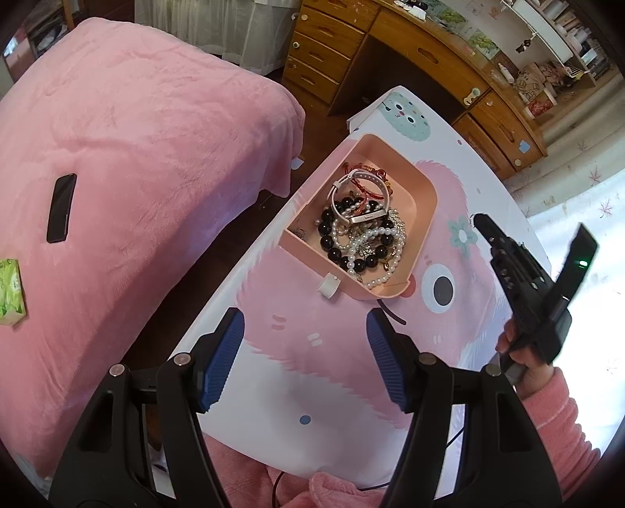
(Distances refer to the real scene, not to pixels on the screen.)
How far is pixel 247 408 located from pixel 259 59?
1.465 m

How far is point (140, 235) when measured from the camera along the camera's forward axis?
363 mm

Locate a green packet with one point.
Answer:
(10, 291)

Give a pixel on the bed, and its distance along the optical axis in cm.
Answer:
[137,156], 36.9 cm

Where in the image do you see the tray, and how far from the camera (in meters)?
(424, 219), 0.281 meters

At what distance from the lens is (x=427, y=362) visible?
6.8cm

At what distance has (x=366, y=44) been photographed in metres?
0.750

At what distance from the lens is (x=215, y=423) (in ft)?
0.626

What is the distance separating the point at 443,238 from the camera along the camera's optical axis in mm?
320

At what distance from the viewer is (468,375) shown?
61mm

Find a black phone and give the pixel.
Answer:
[61, 208]

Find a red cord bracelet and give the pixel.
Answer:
(377,188)

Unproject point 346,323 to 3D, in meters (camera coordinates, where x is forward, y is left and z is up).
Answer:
(0.254, -0.043, -0.088)

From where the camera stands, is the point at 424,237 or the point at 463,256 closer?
the point at 424,237

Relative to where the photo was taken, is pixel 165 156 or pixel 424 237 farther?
pixel 165 156

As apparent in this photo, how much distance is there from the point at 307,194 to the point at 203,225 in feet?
1.101

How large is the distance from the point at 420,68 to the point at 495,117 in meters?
0.356

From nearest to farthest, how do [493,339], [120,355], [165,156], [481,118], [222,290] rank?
1. [222,290]
2. [493,339]
3. [165,156]
4. [120,355]
5. [481,118]

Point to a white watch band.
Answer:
(352, 195)

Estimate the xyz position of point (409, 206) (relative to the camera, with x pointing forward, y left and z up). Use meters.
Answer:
(0.314, -0.144, 0.053)

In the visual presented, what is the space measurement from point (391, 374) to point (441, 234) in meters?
0.307

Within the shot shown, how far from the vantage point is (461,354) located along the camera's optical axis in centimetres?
28.0

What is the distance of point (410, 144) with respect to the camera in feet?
1.167
